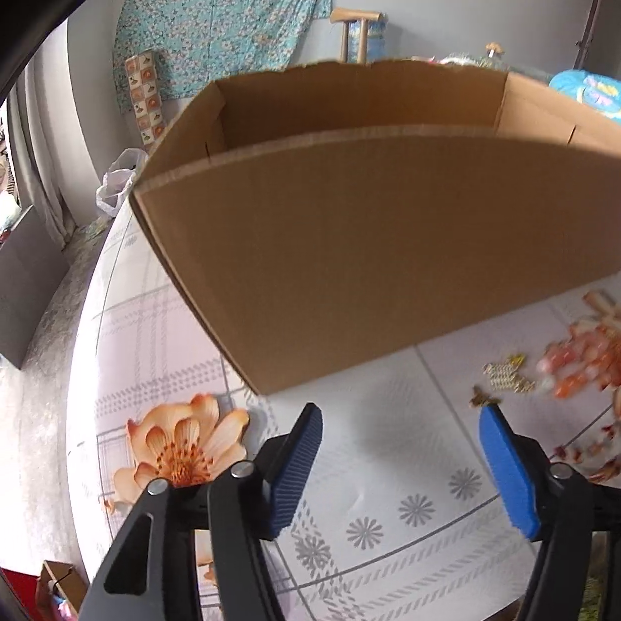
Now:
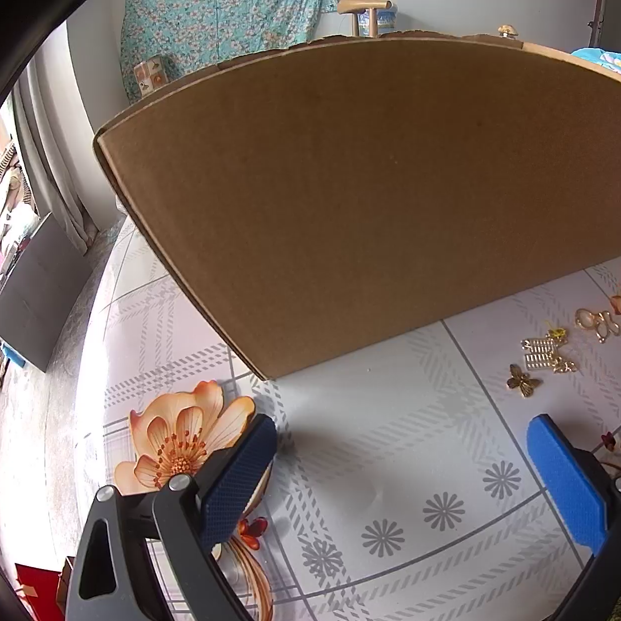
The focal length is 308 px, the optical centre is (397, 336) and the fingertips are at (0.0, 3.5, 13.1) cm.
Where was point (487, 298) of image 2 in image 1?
[456, 327]
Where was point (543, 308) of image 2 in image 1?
[506, 336]
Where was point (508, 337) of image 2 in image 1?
[472, 361]
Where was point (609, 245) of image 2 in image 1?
[571, 277]
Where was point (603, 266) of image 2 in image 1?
[564, 296]
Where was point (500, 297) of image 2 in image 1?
[468, 325]
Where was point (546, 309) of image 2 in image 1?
[508, 337]
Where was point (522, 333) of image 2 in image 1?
[485, 358]
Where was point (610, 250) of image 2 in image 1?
[572, 281]
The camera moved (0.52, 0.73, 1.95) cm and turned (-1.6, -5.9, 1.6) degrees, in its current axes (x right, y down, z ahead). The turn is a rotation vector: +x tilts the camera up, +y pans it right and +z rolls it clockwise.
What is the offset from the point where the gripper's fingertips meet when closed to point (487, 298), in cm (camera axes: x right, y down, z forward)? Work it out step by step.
Match in image 1: (456, 327)
Lens distortion: small
Corrected for the turn = (456, 327) rotated by (1.6, 5.9, -1.6) degrees = (489, 316)
Parallax in y = 316 - 298 = 18 px
Pixels from centre = 316 - 336 = -20 px
Depth = (focal length × move down - pixels from centre × move ahead) / parallax = (308 × 0.73 - (-20) × 1.95) / 18 = (224.84 - (-39)) / 18 = 263.84 / 18 = 14.7 cm
Right of the camera ≈ 4.5 cm
Down from the camera ≈ -1.9 cm
From the fingertips = (right, down, depth) - fingertips = (4.5, -1.9, 14.7) - (0.0, 3.5, 13.1) = (4.5, -5.4, 1.6) cm
Between the fingers? no
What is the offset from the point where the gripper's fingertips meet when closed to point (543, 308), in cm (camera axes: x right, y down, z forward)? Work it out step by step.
Match in image 1: (506, 336)
Lens distortion: too large to triangulate
Estimated depth ≈ 14.5 cm
Right of the camera ≈ 7.5 cm
Down from the camera ≈ -1.4 cm
From the fingertips = (right, down, depth) - fingertips = (7.5, -1.4, 14.5) - (0.0, 3.5, 13.1) = (7.5, -4.9, 1.4) cm
Between the fingers? no
